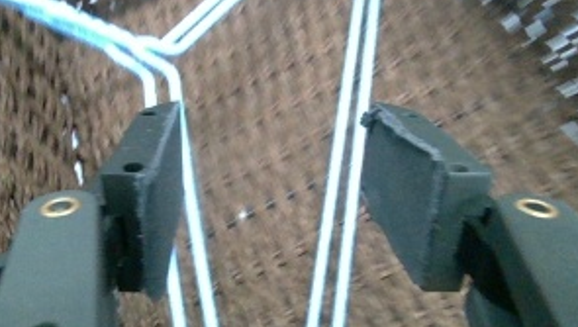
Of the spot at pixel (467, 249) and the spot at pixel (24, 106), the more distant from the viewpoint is the spot at pixel (24, 106).
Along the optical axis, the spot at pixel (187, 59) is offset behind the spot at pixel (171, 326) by 5.9 centimetres.
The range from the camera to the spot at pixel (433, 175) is 8.6 centimetres.
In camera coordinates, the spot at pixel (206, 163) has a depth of 22.8 centimetres.
